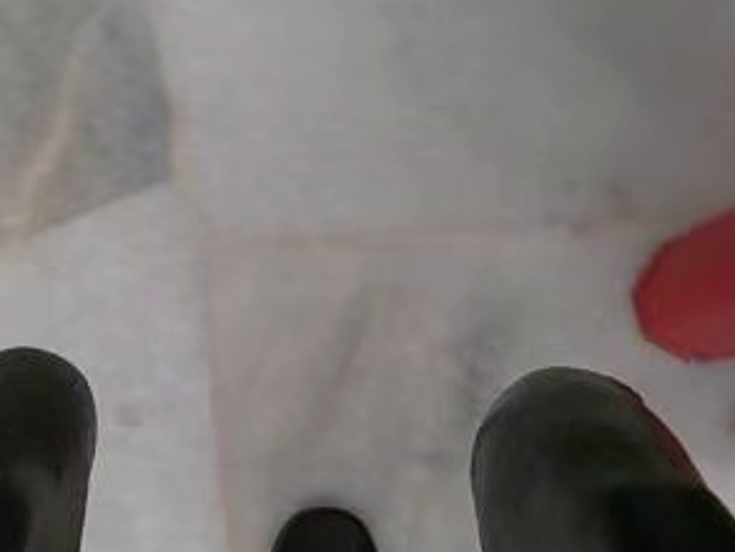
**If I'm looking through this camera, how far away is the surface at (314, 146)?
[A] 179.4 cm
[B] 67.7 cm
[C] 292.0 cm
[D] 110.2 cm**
B

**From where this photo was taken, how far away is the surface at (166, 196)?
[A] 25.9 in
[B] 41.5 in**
A

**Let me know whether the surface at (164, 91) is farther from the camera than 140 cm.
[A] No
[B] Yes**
A

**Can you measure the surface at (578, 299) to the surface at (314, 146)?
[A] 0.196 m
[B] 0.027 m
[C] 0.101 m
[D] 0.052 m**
A

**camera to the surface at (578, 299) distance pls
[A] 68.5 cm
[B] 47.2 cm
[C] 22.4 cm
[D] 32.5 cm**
A

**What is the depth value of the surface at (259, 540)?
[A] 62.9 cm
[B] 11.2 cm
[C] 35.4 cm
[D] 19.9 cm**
A

